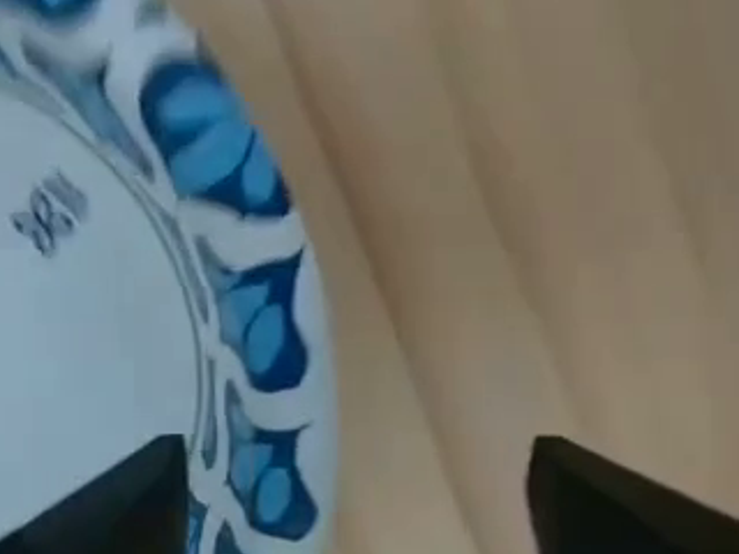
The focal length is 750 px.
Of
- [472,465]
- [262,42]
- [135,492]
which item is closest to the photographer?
[135,492]

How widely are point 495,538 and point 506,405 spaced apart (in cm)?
3.4

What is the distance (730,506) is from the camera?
172 mm

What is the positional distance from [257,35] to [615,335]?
9.5 cm

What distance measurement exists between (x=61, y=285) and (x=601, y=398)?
4.64 inches

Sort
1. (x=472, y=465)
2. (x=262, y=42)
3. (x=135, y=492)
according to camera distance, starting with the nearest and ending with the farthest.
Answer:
(x=135, y=492) → (x=262, y=42) → (x=472, y=465)

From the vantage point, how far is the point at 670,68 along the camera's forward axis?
149 millimetres

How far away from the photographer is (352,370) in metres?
0.163

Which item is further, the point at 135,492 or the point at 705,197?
the point at 705,197

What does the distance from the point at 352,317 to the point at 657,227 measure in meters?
0.063

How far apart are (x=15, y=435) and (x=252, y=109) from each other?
9.0 cm

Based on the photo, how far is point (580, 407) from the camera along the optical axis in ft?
0.544

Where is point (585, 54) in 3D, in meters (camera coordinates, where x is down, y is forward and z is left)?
(-0.041, 0.148, -0.040)

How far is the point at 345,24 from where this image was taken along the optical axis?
0.479 feet

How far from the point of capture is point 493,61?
0.148 m

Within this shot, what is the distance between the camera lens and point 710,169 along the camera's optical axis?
0.505 ft

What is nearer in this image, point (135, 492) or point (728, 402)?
point (135, 492)

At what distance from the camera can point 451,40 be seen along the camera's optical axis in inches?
5.79

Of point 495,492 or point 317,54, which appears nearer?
point 317,54

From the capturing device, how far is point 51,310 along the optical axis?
15.4 cm

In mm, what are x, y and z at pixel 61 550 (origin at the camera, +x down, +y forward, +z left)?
(25, 65, 29)

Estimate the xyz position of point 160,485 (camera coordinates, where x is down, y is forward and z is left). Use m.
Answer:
(0.024, 0.084, 0.025)

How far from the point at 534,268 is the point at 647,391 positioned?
0.122 ft
